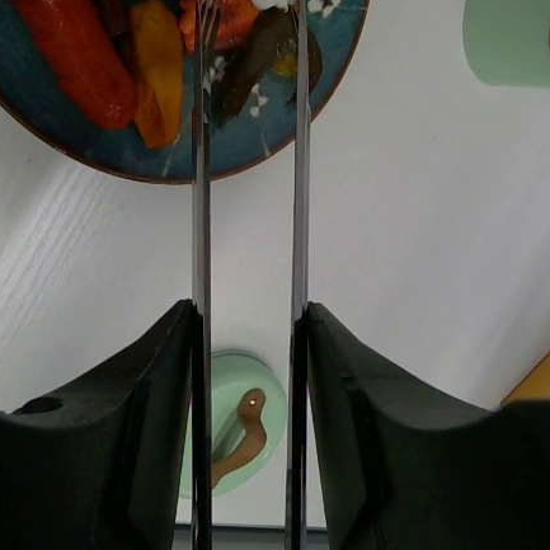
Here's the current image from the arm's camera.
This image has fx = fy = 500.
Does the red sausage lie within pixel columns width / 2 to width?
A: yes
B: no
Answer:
B
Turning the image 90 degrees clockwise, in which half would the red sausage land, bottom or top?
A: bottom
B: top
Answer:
B
